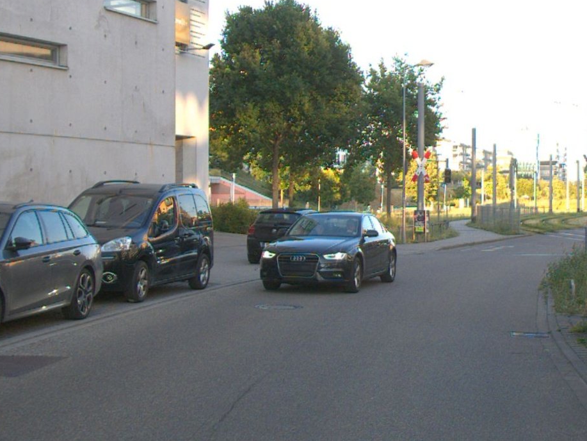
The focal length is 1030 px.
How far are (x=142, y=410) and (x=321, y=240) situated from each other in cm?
1157

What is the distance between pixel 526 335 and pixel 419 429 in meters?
6.15

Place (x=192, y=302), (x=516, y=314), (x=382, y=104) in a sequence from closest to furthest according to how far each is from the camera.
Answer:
(x=516, y=314), (x=192, y=302), (x=382, y=104)

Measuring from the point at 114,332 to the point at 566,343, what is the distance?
208 inches

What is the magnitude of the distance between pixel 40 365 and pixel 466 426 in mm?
4557

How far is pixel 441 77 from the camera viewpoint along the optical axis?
63351mm

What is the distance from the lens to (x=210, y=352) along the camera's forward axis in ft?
35.5

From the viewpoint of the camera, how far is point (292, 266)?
18.8 metres

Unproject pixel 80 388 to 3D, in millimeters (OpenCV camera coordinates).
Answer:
(-1735, 1307, 8736)

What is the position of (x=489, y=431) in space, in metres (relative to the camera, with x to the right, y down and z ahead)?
(1.33, 1.36, 6.94)

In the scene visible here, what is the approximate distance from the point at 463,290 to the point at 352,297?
2738mm

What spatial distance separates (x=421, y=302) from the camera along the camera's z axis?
16602 millimetres

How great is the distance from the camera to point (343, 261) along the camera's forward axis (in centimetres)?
1877

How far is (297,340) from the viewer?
12.0 m

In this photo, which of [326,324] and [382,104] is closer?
[326,324]

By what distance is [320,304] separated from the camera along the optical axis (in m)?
16.2

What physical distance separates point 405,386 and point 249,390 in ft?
4.35

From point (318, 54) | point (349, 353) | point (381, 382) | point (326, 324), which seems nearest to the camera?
point (381, 382)

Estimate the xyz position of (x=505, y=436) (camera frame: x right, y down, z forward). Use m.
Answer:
(1.41, 1.37, 6.84)

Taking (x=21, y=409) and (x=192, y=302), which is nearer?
(x=21, y=409)

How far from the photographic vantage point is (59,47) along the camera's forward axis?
23.7 m

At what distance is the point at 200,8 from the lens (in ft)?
131

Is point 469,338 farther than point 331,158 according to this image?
No
